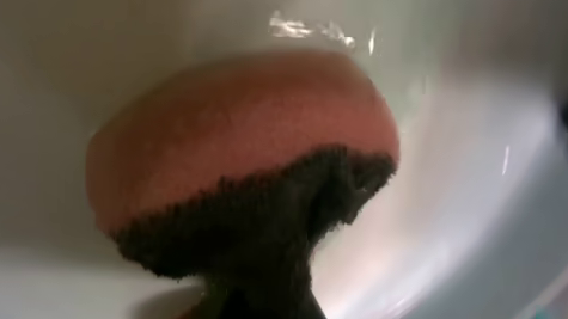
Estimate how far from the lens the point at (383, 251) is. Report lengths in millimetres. 113
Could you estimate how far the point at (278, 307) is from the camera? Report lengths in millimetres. 74
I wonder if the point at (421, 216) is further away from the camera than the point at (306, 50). yes
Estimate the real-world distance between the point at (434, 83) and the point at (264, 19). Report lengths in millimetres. 42
